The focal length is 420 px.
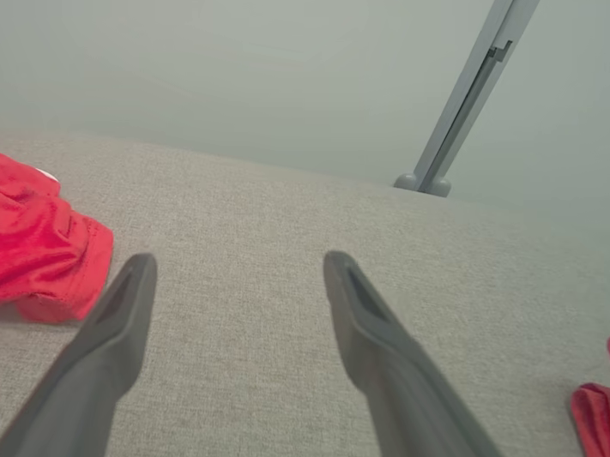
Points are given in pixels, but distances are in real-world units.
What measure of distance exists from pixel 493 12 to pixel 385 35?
0.17 m

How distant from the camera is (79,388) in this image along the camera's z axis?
64mm

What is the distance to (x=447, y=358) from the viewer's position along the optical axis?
27.2cm

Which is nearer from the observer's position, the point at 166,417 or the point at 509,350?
the point at 166,417

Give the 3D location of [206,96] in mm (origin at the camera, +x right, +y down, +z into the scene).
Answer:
(-173, -231, 720)

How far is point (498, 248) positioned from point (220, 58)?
0.52 metres

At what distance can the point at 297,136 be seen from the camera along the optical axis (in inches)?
30.95

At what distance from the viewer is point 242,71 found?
70.5 cm

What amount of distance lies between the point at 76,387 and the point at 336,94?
2.428 feet

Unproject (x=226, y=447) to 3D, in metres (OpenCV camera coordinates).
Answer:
(-0.036, 0.102, 0.189)

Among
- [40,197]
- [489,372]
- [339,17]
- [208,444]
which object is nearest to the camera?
[208,444]

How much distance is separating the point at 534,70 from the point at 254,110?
48.7 cm

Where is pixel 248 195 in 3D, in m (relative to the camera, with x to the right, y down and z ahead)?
(-0.053, -0.030, 0.382)

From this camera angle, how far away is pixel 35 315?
0.678ft

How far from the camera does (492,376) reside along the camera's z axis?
270mm

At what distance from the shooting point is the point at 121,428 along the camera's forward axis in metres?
0.18

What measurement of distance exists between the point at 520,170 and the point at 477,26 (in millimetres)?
309

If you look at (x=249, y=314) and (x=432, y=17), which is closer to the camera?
(x=249, y=314)

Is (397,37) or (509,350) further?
(397,37)

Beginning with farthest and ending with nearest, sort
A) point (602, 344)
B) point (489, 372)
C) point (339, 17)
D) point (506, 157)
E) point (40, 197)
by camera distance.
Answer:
point (506, 157), point (339, 17), point (602, 344), point (489, 372), point (40, 197)

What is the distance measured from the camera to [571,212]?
958 mm

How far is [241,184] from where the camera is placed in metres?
0.40
